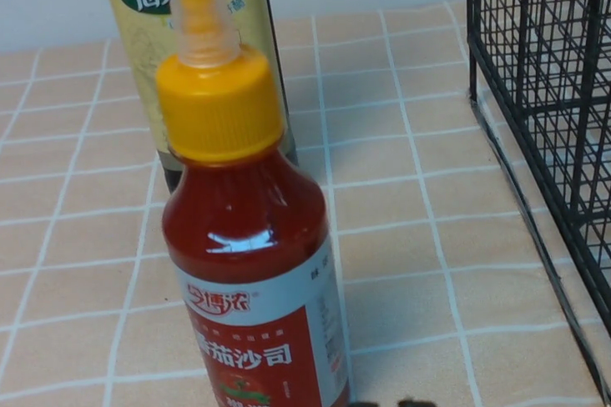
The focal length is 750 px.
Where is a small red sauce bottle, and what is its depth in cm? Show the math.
Location: (248, 240)
Edges: (162, 227), (311, 180)
Apparent size = √((311 - 162)² + (227 - 180)²) = 156 px
Physical size ≈ 4.4 cm
Depth = focal length × physical size / apparent size = 750 × 4.4 / 156 = 21.2 cm
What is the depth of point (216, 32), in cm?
18.7
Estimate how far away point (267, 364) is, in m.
0.24
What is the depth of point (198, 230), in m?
0.20
